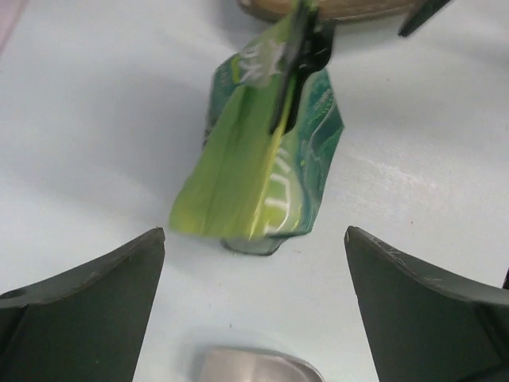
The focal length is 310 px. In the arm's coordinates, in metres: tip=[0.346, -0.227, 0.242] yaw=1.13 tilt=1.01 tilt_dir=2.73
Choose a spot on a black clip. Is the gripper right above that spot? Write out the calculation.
Black clip: at (308, 49)
Where the gripper would land: (255, 230)
Gap right in the picture ≈ 0.031 m
Gap up in the picture ≈ 0.108 m
Picture right, in the arm's axes = (cos(yaw), sin(yaw)) = (cos(1.13), sin(1.13)) = (0.427, 0.904)
Picture up, in the arm's axes = (-sin(yaw), cos(yaw)) = (-0.904, 0.427)
Move = gap right × picture right + gap up × picture up = 0.031 × (0.427, 0.904) + 0.108 × (-0.904, 0.427) = (-0.084, 0.074) m
New position = tip + move = (0.346, -0.227) + (-0.084, 0.074) = (0.262, -0.153) m
Length of the move = √((-0.084)² + 0.074²) = 0.112 m
Lined up (within 0.02 m)? 0.112 ≥ 0.02, so no
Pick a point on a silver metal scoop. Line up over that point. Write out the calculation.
Silver metal scoop: at (227, 365)
Where the gripper would land: (255, 230)
Gap right in the picture ≈ -0.045 m
Gap up in the picture ≈ -0.150 m
Picture right, in the arm's axes = (cos(yaw), sin(yaw)) = (cos(1.13), sin(1.13)) = (0.427, 0.904)
Picture up, in the arm's axes = (-sin(yaw), cos(yaw)) = (-0.904, 0.427)
Move = gap right × picture right + gap up × picture up = -0.045 × (0.427, 0.904) + (-0.150) × (-0.904, 0.427) = (0.116, -0.105) m
New position = tip + move = (0.346, -0.227) + (0.116, -0.105) = (0.462, -0.332) m
Length of the move = √(0.116² + (-0.105)²) = 0.156 m
Lined up before the move (within 0.02 m)? 0.156 ≥ 0.02, so no
